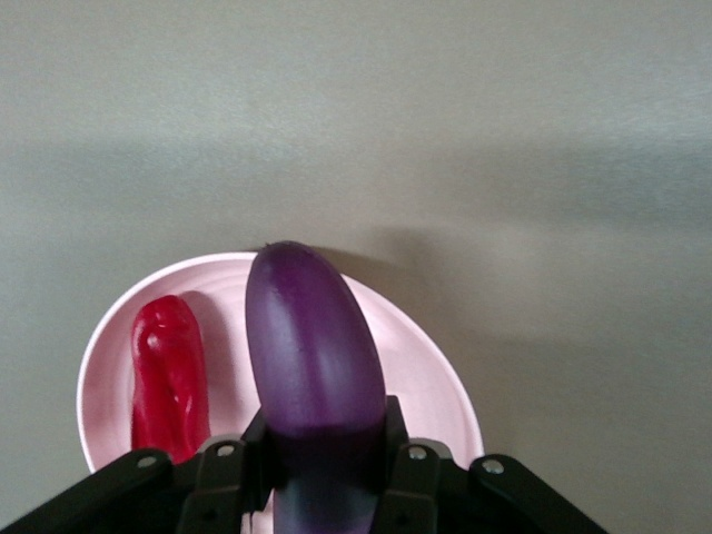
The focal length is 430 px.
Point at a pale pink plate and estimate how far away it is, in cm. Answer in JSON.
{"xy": [433, 373], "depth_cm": 18.6}
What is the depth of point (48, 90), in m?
0.203
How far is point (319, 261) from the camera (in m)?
0.125
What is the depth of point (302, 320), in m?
0.113
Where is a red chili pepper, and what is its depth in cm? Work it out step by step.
Pixel: (169, 378)
Edges: (135, 378), (206, 378)
Size in the image = 206 − 135 = 71 px
Actual size ≈ 3.1 cm
Depth = focal length × actual size ÷ size in the image = 430 × 3.1 ÷ 71 = 18.8 cm
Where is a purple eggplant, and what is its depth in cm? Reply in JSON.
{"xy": [312, 345], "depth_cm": 11.2}
